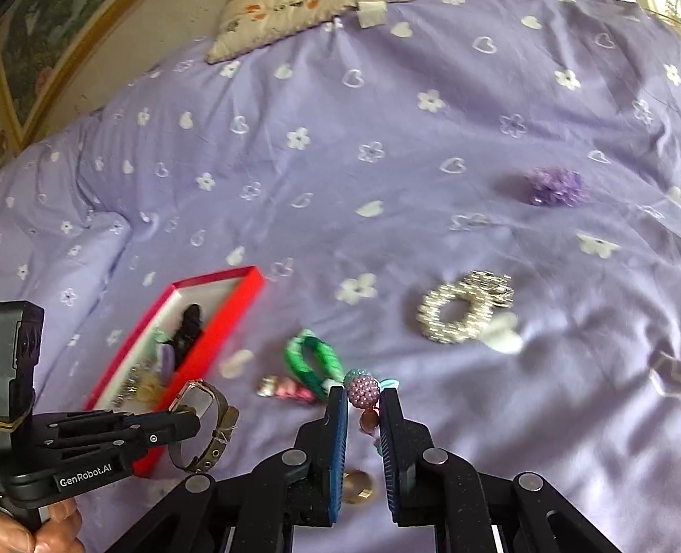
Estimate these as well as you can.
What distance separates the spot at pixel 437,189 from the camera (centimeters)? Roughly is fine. 41 cm
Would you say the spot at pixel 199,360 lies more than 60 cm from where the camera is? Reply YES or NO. NO
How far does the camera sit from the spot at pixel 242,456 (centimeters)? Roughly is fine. 20 cm
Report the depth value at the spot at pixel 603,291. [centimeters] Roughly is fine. 19 cm
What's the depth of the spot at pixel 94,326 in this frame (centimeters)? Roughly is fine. 57 cm
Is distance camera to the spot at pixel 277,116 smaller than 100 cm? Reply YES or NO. YES
